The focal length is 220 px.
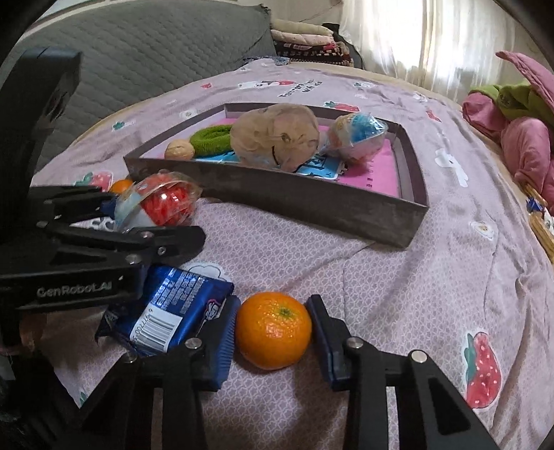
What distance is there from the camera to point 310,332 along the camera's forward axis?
95 millimetres

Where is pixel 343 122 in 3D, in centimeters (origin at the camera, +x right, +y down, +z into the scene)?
(6.3, -9.8, 18.6)

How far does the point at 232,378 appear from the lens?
0.089 m

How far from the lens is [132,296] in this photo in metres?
0.076

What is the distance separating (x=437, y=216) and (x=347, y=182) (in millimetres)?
93

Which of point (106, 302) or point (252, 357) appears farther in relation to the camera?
point (252, 357)

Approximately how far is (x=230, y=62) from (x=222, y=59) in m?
0.077

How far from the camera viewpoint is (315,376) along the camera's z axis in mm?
89

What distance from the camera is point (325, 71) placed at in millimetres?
782

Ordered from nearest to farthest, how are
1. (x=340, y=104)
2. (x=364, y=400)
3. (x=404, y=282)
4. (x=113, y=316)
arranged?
(x=364, y=400)
(x=113, y=316)
(x=404, y=282)
(x=340, y=104)

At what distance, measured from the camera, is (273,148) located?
175 mm

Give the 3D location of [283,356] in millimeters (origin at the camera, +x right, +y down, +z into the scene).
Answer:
(3, 57, 84)

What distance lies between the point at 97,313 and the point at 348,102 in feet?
1.871

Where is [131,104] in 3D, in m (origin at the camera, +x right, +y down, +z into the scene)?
(-0.553, -0.480, 0.615)

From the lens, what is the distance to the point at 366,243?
0.146 m

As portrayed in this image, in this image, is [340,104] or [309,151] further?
[340,104]

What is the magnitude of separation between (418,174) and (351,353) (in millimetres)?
162

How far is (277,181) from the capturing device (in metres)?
0.150

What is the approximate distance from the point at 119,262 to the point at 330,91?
614 millimetres

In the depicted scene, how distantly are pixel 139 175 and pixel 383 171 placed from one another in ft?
0.870

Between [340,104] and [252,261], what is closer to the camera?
[252,261]

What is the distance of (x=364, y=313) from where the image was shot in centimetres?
11.2

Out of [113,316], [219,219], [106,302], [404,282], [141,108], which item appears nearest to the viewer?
[106,302]
